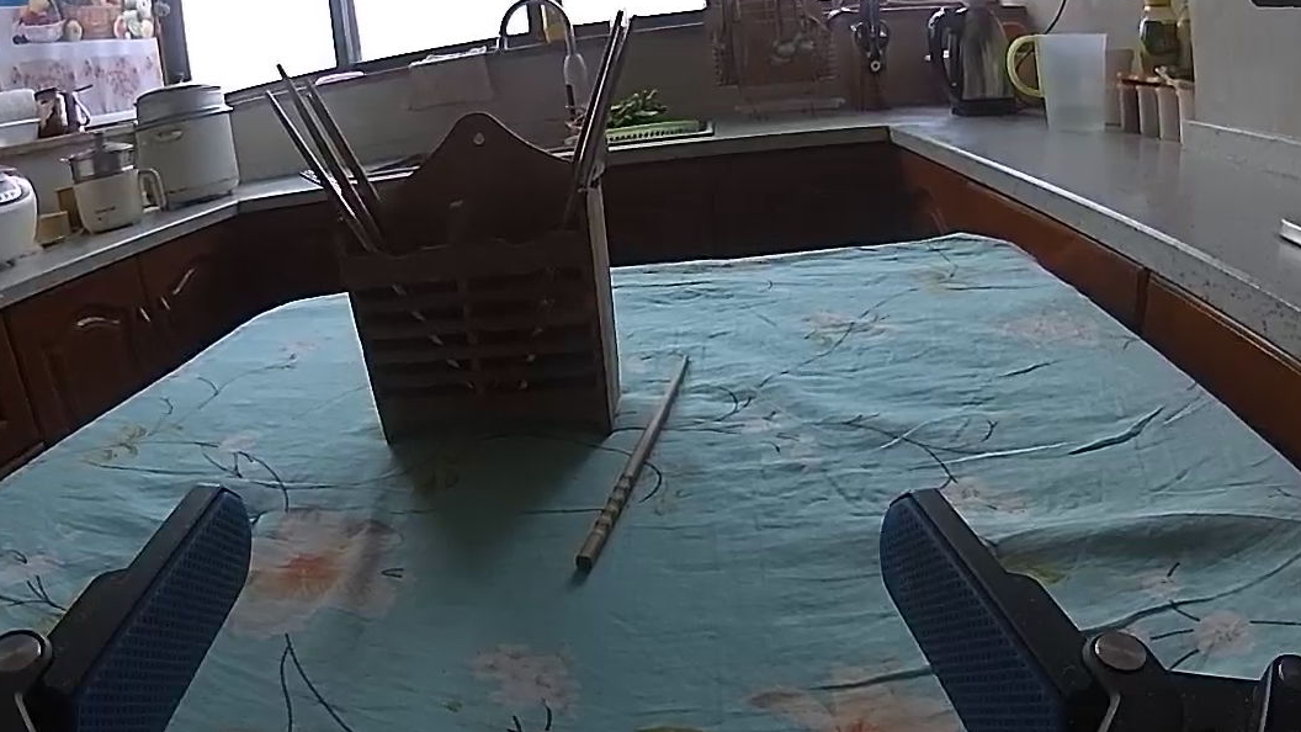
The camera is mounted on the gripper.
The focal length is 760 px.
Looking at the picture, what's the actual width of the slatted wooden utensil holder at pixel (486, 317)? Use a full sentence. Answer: The span of the slatted wooden utensil holder at pixel (486, 317) from edge to edge is 6.0 inches.
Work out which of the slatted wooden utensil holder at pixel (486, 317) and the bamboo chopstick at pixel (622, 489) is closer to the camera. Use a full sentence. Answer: Between the slatted wooden utensil holder at pixel (486, 317) and the bamboo chopstick at pixel (622, 489), the one more in the foreground is the bamboo chopstick.
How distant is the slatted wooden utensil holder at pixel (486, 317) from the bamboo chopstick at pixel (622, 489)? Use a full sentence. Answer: Between the bamboo chopstick at pixel (622, 489) and the slatted wooden utensil holder at pixel (486, 317), the distance is 5.0 inches.
